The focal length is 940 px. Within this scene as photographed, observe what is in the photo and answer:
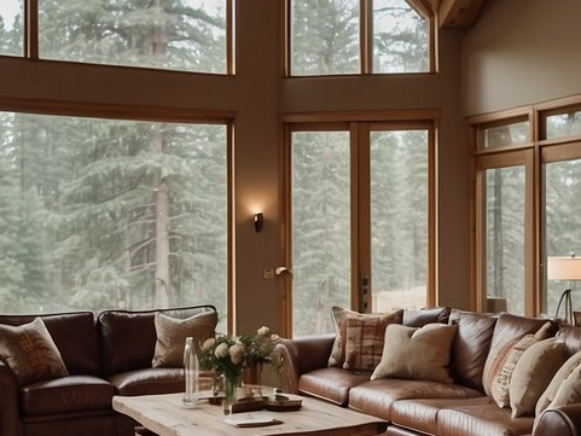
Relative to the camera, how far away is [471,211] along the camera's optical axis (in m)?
8.15

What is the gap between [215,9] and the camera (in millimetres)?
8133

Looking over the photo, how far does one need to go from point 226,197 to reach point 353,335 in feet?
6.88

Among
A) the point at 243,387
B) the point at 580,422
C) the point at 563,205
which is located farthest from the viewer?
the point at 563,205

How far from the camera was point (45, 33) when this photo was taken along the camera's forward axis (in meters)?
7.54

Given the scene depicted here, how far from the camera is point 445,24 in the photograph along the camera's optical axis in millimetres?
8099

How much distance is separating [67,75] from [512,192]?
368 centimetres

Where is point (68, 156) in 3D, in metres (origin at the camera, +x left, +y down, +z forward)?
(1.73, -0.48, 7.63)

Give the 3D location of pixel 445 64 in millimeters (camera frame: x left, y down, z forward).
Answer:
(-1348, -1331, 8152)

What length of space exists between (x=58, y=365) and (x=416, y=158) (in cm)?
352

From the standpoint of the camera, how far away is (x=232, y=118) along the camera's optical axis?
8097 mm

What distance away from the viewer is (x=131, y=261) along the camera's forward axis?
308 inches

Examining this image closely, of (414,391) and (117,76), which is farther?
(117,76)

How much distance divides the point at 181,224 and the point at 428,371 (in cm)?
290

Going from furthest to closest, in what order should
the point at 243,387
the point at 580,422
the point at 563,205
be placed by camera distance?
the point at 563,205, the point at 243,387, the point at 580,422

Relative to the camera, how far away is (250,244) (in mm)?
8072

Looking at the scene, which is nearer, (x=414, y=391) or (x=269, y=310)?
(x=414, y=391)

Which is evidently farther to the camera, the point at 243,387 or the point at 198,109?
the point at 198,109

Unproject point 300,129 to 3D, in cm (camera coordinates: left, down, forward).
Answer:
(-9, -77, 831)

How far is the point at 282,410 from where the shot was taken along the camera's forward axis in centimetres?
497

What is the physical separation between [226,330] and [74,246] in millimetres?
1461

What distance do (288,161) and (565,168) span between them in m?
2.44

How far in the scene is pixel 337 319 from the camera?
6738 mm
